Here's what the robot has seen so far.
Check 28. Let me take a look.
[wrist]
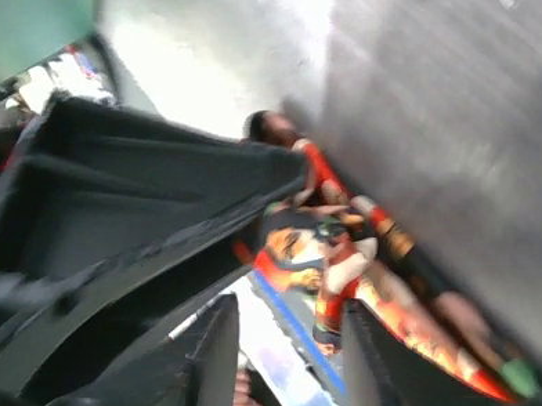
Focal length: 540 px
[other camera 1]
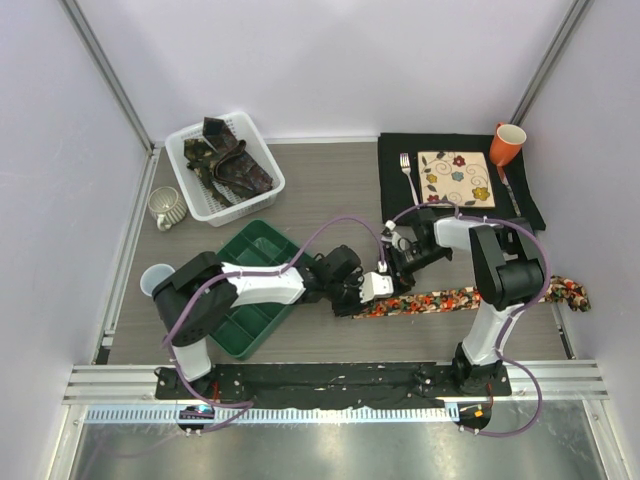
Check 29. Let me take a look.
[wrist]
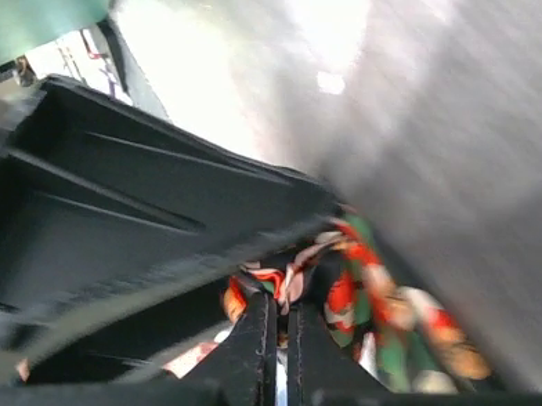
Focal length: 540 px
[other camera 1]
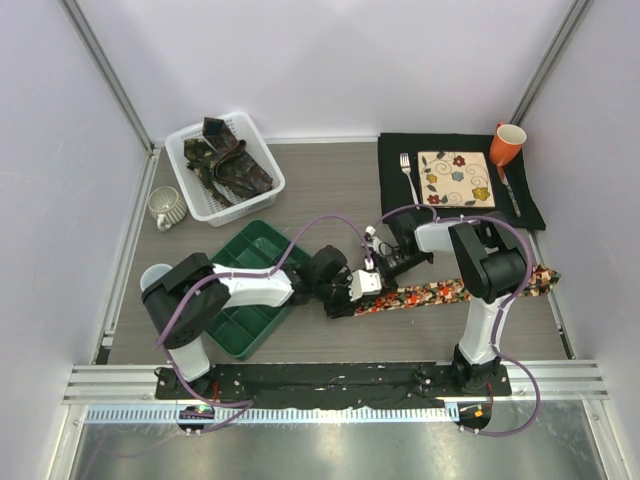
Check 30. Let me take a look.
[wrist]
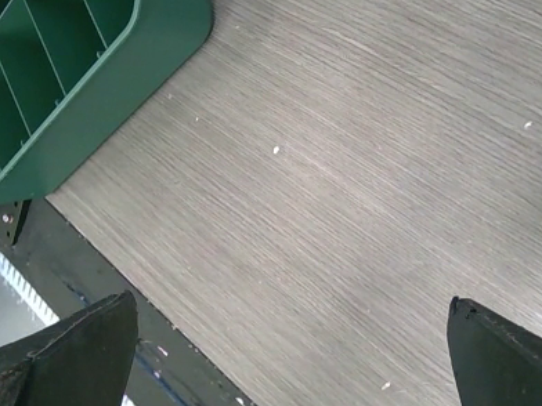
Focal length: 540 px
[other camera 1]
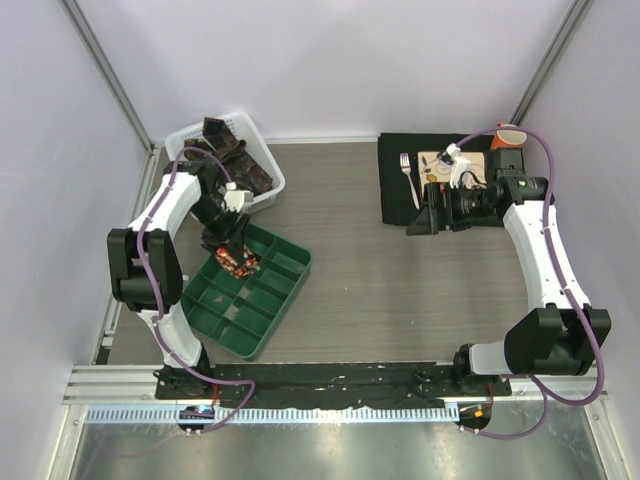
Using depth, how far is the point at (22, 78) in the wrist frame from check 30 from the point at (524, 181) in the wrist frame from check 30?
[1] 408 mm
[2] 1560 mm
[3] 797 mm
[1] 408 mm

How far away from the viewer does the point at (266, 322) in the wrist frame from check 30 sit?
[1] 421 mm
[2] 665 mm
[1] 421 mm

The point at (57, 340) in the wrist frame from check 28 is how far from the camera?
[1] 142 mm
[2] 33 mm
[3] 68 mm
[1] 142 mm

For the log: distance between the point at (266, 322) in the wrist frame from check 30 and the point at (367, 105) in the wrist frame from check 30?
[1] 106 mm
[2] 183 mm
[2] 183 mm

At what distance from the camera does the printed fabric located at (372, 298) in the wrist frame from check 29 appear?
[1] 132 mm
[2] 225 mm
[1] 132 mm

